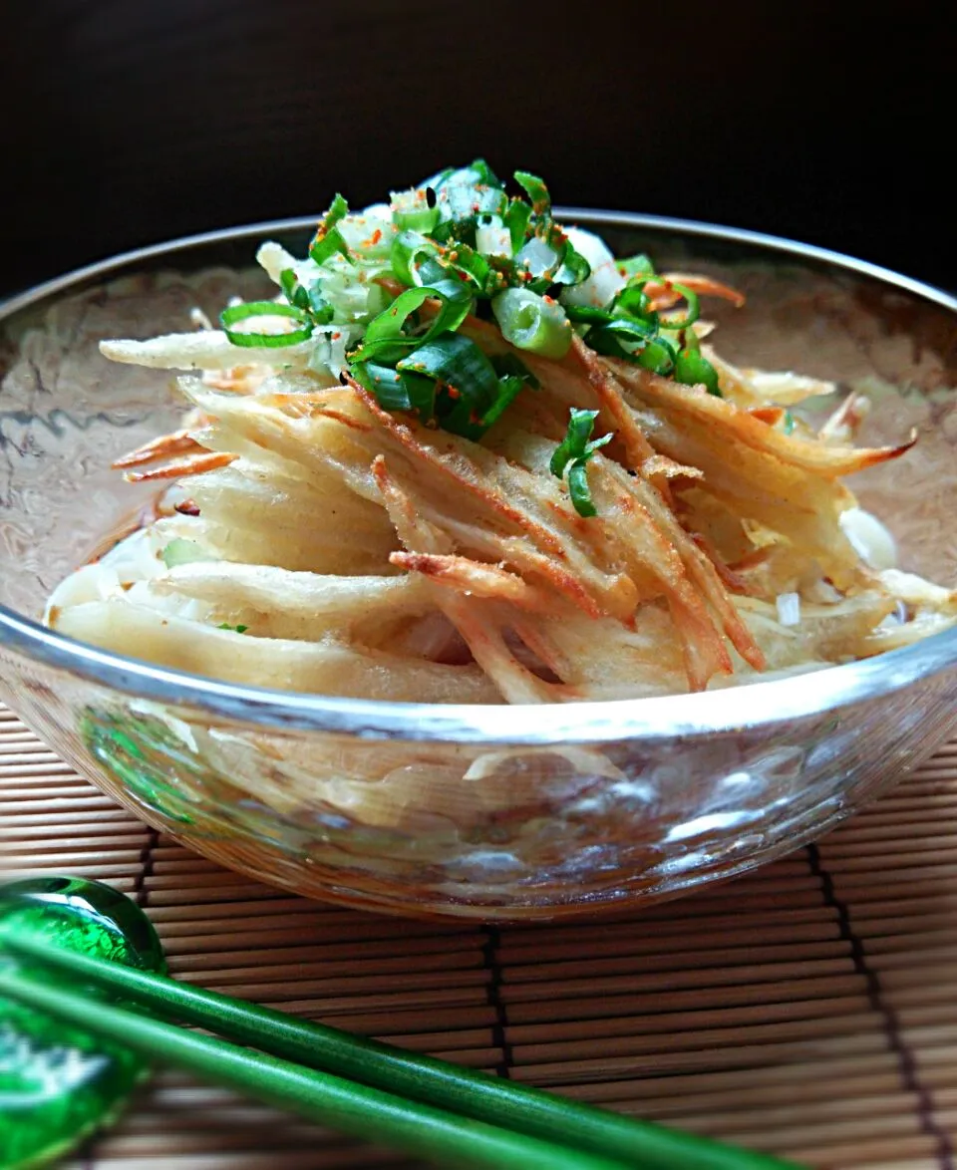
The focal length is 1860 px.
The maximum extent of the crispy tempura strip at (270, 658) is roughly 6.2 cm.
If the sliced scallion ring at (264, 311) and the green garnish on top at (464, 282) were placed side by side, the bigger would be the green garnish on top.
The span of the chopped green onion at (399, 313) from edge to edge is 0.8 cm.
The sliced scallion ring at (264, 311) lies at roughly 30.2 cm from the camera.
